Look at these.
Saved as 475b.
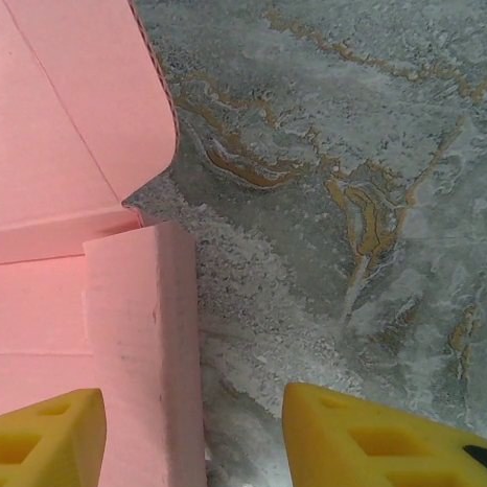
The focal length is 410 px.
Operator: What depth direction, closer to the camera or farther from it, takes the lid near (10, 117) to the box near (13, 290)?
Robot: farther
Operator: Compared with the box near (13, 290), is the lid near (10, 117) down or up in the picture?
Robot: up
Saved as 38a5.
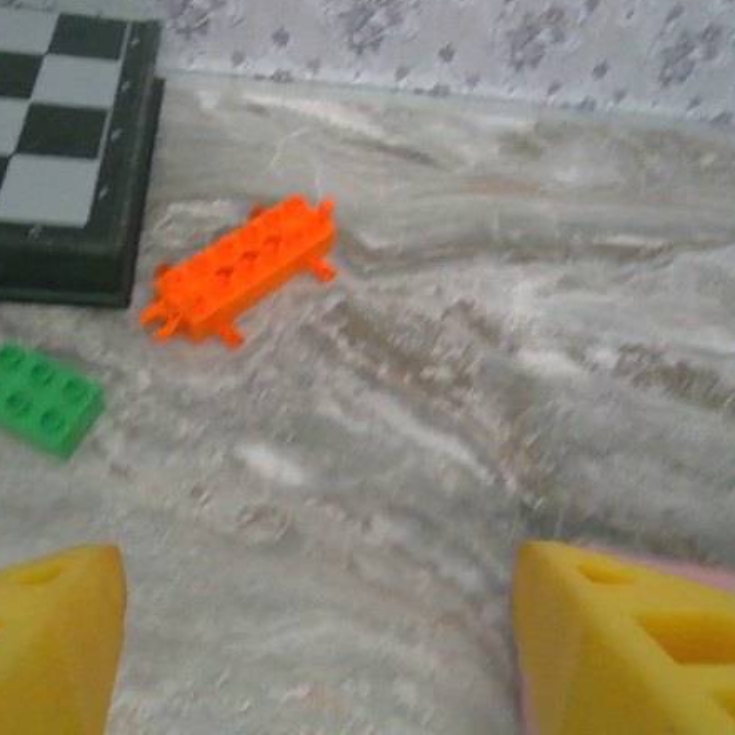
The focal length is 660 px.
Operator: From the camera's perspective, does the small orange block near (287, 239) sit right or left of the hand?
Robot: left
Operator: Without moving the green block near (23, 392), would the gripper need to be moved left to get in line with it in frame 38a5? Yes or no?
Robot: yes
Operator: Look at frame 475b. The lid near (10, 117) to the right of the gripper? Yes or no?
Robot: no
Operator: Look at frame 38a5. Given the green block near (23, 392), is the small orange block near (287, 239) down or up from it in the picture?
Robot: up
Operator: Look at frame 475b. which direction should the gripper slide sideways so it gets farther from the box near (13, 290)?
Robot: right
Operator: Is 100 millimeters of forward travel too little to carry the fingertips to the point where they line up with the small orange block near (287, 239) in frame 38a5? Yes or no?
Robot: yes
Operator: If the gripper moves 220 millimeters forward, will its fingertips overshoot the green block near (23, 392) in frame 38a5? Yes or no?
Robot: yes
